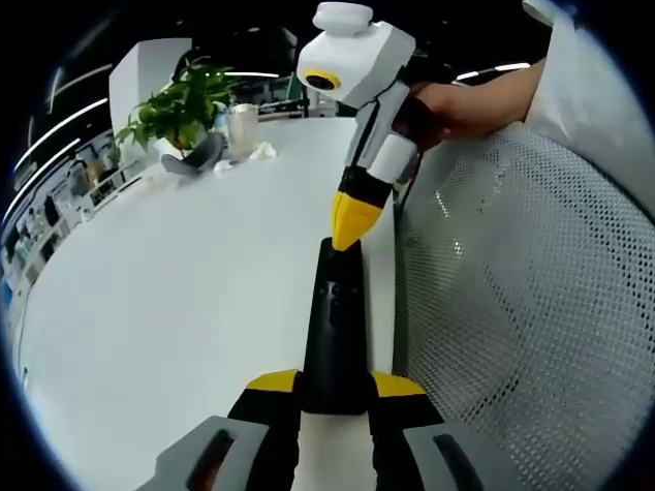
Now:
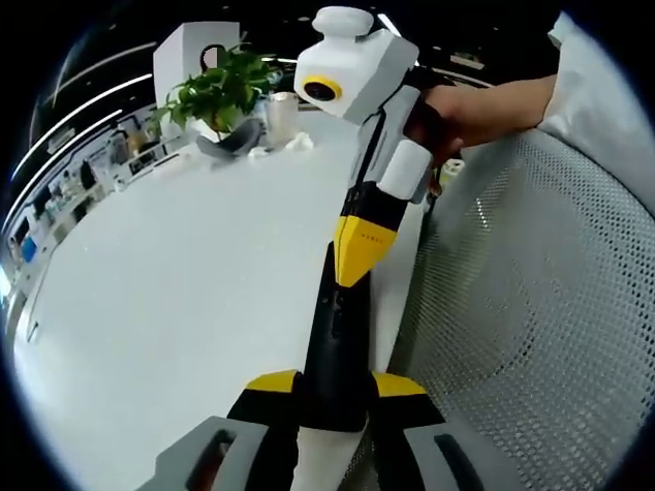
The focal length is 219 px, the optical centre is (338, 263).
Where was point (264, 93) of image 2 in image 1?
[225, 106]
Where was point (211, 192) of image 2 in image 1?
[182, 210]
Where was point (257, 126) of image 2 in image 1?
[219, 140]
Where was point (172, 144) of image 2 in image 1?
[130, 170]
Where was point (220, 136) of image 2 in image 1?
[184, 154]
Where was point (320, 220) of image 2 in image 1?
[298, 225]
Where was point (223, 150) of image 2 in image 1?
[189, 166]
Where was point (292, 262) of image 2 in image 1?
[279, 267]
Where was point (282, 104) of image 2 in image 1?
[243, 116]
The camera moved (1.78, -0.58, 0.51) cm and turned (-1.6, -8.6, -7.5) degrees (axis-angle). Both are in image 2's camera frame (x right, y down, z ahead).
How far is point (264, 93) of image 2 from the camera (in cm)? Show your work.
Match in image 1: (225, 106)
Lens distortion: too large to triangulate
Estimated depth ≈ 40.9 cm
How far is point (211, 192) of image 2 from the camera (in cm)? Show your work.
Match in image 1: (182, 210)
Lens distortion: too large to triangulate
Estimated depth ≈ 32.5 cm
